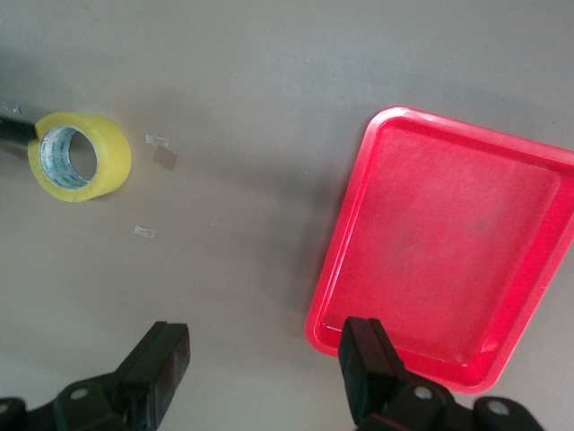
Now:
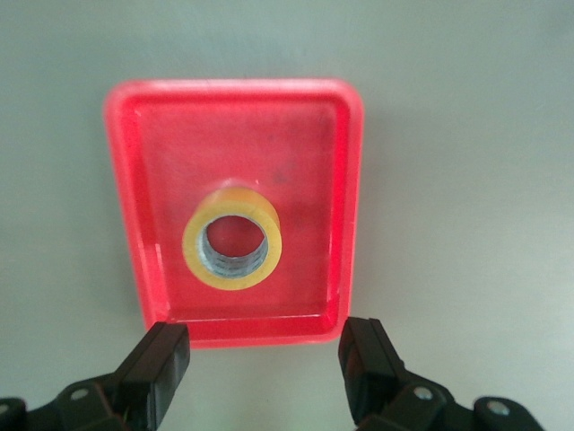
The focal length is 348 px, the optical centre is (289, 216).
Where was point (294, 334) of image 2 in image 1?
[438, 375]
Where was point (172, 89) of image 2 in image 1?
[432, 122]
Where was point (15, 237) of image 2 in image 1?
[226, 206]
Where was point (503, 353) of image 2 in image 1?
out of view
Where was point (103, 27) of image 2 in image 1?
[388, 57]
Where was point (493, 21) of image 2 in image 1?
out of view
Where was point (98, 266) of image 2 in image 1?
[282, 253]
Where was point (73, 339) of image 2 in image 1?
[226, 312]
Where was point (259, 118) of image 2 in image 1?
[487, 168]
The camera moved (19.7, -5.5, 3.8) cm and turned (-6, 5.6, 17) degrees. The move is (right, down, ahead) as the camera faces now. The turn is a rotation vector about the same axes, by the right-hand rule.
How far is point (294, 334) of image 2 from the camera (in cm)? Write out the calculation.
Match in image 1: (438, 375)
Lens distortion: small
Without the rotation = (438, 375) rotated by (6, -5.6, -17) degrees = (427, 287)
Parallax in x = 427 - 294 = 133 px
Pixels from centre = 427 - 289 = 138 px
Depth = (focal length * move right - pixels from centre * move ahead) / parallax = (348 * 19.7 - 138 * 3.8) / 133 = (6855.6 - 524.4) / 133 = 6331.2 / 133 = 47.6 cm
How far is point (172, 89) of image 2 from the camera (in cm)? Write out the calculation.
Match in image 1: (432, 122)
Lens distortion: small
Without the rotation = (432, 122) rotated by (6, -5.6, -17) degrees = (360, 52)
Parallax in x = 360 - 172 = 188 px
Pixels from centre = 360 - 289 = 71 px
Depth = (focal length * move right - pixels from centre * move ahead) / parallax = (348 * 19.7 - 71 * 3.8) / 188 = (6855.6 - 269.8) / 188 = 6585.8 / 188 = 35.0 cm
